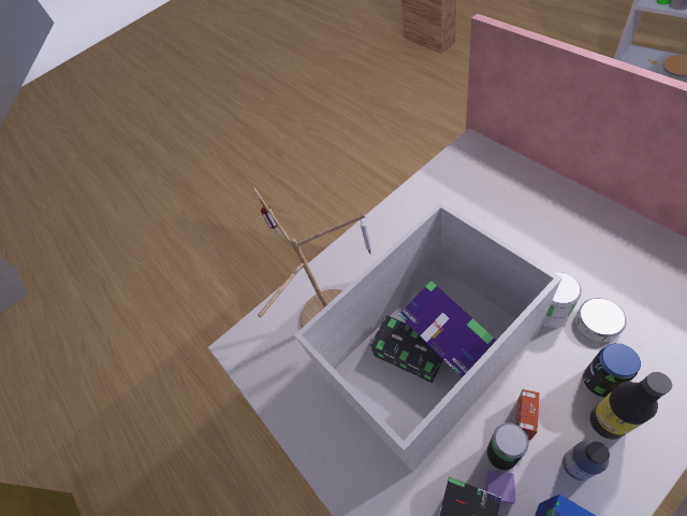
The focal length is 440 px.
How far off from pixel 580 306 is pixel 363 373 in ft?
1.51

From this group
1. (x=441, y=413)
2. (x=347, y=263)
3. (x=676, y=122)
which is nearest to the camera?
(x=441, y=413)

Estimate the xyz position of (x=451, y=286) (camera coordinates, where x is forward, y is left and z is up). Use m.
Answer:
(0.995, -0.245, -0.065)

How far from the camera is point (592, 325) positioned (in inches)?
33.73

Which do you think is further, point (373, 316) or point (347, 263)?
point (347, 263)

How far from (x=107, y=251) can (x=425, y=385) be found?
2.24 meters

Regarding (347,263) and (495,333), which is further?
(347,263)

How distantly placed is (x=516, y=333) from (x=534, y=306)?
0.182 feet

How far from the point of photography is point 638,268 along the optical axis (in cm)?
93.8

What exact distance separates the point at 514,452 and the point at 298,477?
1201 millimetres

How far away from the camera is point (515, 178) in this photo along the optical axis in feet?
3.71

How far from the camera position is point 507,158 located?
3.849 ft

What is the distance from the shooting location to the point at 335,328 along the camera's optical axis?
0.83m

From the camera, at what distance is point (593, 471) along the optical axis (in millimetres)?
680

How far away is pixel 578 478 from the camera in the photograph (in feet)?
2.45

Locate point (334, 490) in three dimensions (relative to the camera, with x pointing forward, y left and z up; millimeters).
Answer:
(816, 17, -433)

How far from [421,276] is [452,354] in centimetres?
23.0

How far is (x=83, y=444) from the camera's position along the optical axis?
1.90m

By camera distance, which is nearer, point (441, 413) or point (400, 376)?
point (441, 413)

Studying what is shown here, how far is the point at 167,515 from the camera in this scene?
5.500 ft

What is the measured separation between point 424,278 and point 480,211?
24.7 centimetres

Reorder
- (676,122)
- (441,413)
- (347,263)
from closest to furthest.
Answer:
(441,413), (676,122), (347,263)

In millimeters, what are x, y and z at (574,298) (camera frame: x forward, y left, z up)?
(815, -431, -75)
